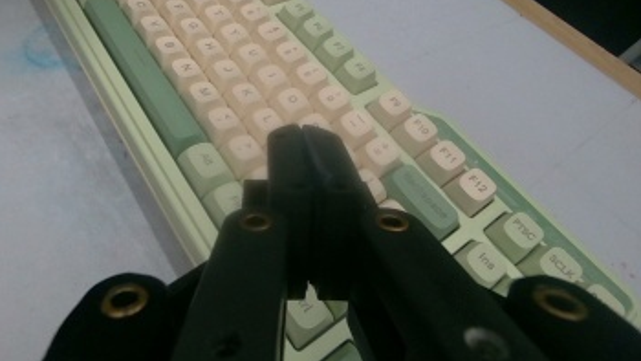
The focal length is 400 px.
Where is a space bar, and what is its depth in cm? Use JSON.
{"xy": [182, 134], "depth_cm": 18.0}
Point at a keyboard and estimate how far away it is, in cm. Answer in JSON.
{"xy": [217, 59], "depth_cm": 21.5}
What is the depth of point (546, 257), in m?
0.17
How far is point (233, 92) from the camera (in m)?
0.20
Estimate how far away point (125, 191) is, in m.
0.19
